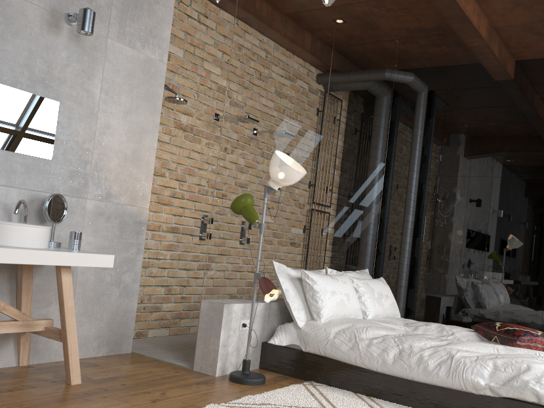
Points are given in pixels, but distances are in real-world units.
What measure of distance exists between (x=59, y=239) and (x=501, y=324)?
333 cm

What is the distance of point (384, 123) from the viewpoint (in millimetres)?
6400

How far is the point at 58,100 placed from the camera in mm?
3802

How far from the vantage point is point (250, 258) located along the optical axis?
4516mm

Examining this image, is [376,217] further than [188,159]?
Yes

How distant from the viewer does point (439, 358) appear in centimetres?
364

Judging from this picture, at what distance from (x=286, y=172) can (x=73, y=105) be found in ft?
4.85

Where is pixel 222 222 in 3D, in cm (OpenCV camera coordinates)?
(-36, 14, 422)

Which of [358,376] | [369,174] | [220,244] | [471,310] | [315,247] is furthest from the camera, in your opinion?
[471,310]

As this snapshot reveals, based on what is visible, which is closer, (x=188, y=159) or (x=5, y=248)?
(x=5, y=248)

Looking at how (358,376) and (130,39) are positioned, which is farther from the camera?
(130,39)

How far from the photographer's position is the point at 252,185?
4.49 meters

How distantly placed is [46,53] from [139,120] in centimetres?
85

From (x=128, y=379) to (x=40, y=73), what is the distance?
1988 mm

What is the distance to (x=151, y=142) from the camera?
4468 millimetres

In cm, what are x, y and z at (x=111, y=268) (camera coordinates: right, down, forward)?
(-116, 47, 422)

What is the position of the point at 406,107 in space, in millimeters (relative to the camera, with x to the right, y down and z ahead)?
(1712, -1218, 7391)

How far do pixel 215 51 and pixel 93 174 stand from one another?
2.15m

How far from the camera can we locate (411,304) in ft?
23.1

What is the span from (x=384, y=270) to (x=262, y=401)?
4.18 m

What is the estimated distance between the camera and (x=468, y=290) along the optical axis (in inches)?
262

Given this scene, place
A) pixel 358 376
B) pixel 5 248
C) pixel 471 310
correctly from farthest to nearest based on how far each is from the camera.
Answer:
pixel 471 310 → pixel 358 376 → pixel 5 248

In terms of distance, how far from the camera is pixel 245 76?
4.35 metres
